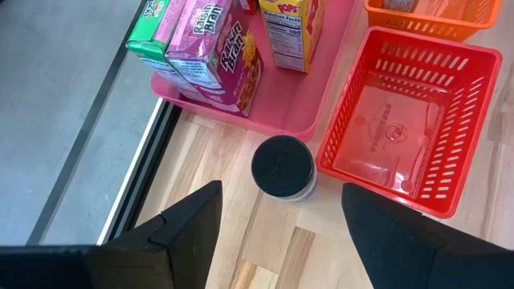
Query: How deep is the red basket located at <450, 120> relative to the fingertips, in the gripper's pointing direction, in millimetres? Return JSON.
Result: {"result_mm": 151}
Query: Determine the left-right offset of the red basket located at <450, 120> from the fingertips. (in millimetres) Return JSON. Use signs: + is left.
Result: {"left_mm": -177}
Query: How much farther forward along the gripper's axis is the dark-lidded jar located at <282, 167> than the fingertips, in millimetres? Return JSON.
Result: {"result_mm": 70}
